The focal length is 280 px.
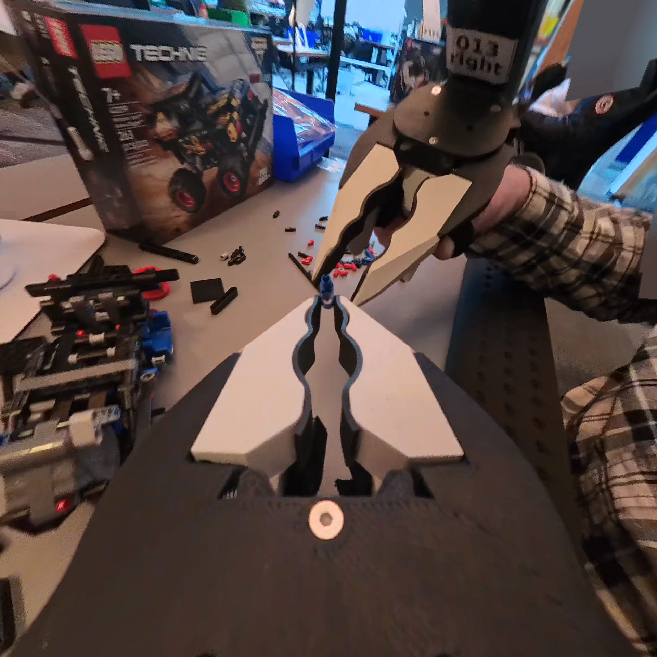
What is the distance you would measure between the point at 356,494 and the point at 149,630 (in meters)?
0.172

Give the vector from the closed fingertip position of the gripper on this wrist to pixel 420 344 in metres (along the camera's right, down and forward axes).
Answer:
(0.096, 0.033, 0.139)

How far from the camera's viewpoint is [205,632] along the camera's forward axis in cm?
3.8

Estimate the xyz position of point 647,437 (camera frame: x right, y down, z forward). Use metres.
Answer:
(0.209, 0.071, 0.180)

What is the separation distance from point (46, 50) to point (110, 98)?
0.045 m

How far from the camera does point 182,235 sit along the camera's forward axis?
0.360 meters

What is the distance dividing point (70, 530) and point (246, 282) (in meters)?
0.238

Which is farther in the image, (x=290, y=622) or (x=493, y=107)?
(x=493, y=107)

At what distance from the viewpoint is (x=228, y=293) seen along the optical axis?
0.957 feet

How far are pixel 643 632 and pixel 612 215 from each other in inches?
12.05

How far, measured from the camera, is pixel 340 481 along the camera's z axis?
0.192 metres

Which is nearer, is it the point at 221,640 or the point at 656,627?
the point at 221,640

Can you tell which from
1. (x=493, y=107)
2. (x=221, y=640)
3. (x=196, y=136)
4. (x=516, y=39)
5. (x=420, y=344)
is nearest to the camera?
(x=221, y=640)

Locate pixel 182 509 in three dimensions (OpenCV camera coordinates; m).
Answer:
(-0.029, 0.035, 0.054)

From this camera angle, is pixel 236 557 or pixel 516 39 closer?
pixel 236 557

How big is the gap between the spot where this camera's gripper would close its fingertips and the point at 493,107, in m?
0.159

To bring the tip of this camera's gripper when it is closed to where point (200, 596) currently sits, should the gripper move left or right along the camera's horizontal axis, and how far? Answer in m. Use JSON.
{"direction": "left", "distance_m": 0.019}

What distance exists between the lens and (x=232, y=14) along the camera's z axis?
2129 mm

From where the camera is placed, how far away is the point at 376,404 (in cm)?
7.6

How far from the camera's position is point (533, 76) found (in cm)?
179.6

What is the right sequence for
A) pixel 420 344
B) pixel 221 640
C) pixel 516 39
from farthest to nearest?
1. pixel 420 344
2. pixel 516 39
3. pixel 221 640

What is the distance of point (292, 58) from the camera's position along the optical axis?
2.395 metres

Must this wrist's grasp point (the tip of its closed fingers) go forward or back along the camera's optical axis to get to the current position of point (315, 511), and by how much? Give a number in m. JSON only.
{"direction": "back", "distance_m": 0.101}

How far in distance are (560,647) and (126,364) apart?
0.197 m

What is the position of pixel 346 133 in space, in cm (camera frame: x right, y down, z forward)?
(21.7, -239.8, 339.1)

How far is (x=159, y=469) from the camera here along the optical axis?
0.061 metres

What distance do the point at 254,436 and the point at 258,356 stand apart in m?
0.031
